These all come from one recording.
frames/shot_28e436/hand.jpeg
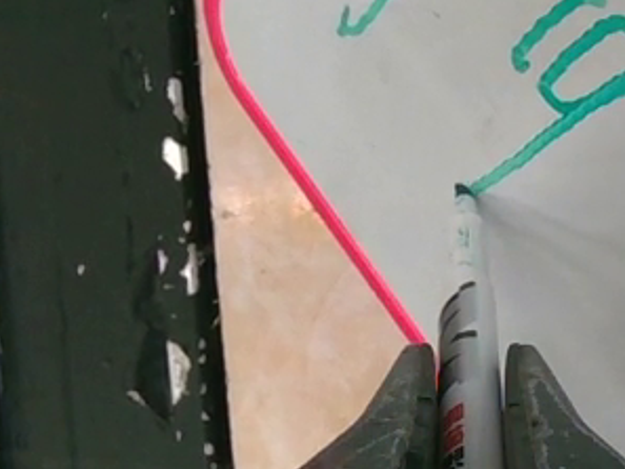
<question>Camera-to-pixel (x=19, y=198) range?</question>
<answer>0.281m.</answer>
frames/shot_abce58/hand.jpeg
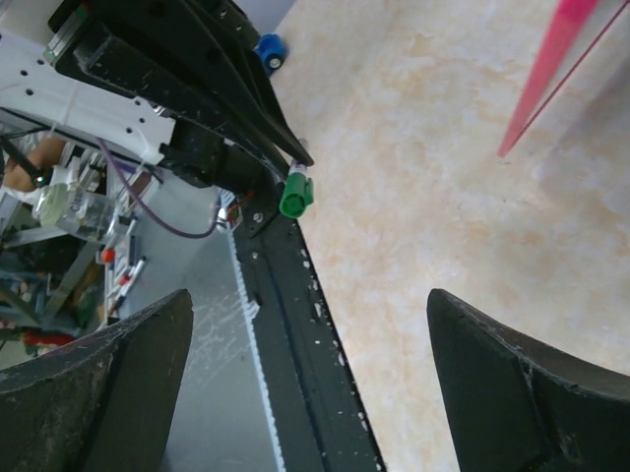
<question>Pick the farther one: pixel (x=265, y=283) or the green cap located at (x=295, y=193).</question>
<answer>Pixel (x=265, y=283).</answer>
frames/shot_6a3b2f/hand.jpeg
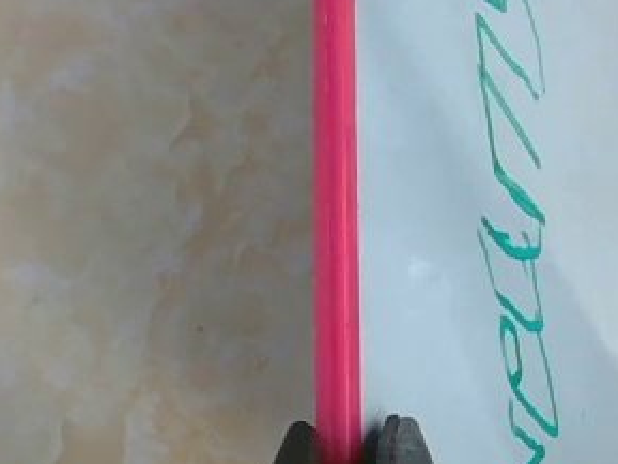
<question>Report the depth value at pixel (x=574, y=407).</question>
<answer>0.231m.</answer>
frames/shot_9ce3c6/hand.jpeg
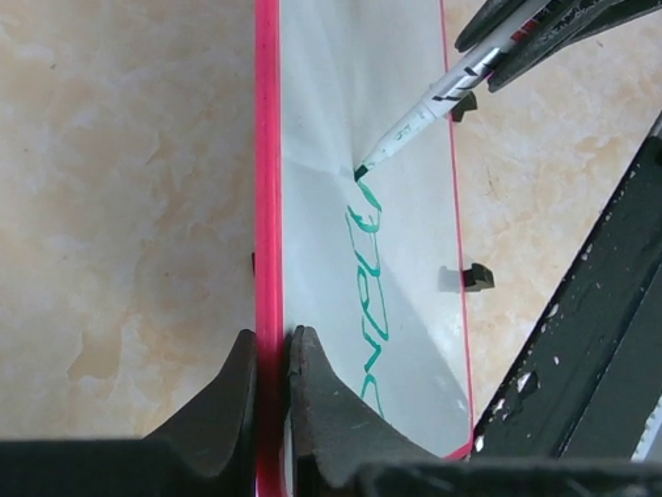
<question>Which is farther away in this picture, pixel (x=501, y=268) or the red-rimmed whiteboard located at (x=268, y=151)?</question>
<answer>Pixel (x=501, y=268).</answer>
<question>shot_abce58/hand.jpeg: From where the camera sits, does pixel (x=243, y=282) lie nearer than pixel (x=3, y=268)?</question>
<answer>Yep.</answer>
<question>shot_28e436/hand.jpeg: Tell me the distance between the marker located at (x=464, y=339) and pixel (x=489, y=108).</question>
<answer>0.057m.</answer>
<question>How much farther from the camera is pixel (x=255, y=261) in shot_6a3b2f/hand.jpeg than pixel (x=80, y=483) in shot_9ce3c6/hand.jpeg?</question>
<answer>0.362m.</answer>
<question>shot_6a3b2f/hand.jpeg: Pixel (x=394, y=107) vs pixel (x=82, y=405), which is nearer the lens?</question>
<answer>Pixel (x=394, y=107).</answer>
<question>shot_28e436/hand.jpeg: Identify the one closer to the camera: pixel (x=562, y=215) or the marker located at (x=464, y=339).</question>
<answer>The marker located at (x=464, y=339).</answer>
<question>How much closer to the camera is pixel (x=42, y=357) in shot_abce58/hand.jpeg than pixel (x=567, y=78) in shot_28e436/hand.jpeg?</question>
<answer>0.075m.</answer>
